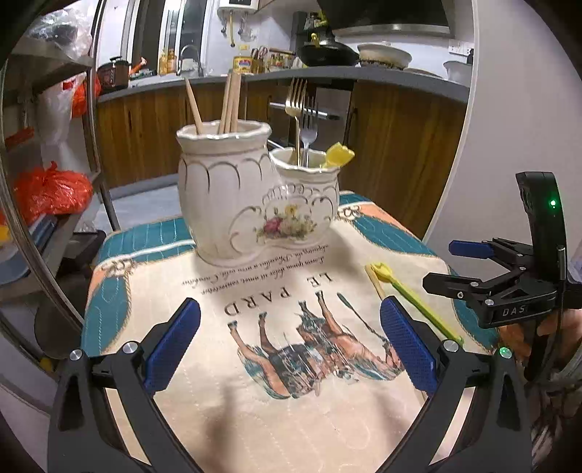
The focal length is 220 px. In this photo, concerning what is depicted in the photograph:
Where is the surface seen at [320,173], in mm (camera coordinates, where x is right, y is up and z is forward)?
(31, 62, 201)

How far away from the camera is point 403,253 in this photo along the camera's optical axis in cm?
26.7

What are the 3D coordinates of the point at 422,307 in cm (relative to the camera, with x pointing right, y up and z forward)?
(13.8, -7.0, 19.2)

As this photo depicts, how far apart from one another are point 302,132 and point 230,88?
0.346 feet

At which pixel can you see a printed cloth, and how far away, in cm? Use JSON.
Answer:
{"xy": [291, 364], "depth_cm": 14.8}

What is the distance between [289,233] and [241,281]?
0.230 ft

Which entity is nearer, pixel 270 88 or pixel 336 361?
pixel 336 361

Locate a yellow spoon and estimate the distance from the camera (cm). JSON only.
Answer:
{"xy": [340, 156], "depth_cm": 19.6}

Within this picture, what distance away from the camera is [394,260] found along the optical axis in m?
0.26

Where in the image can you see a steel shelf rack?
(21, 225)

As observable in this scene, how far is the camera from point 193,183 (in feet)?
0.54

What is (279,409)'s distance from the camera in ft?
0.39

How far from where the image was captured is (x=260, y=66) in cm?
147.8

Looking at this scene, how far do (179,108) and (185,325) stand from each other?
61.75 inches

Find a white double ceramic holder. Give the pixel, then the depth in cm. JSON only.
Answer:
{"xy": [251, 204], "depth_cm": 18.3}

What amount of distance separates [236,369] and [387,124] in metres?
0.65

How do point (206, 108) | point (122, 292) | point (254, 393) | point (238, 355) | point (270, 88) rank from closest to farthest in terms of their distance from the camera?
point (254, 393) < point (238, 355) < point (122, 292) < point (270, 88) < point (206, 108)

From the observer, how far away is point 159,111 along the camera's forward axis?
1.11 meters

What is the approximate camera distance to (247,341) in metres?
0.16

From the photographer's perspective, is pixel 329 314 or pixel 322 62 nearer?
pixel 329 314

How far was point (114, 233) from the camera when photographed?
23.8cm
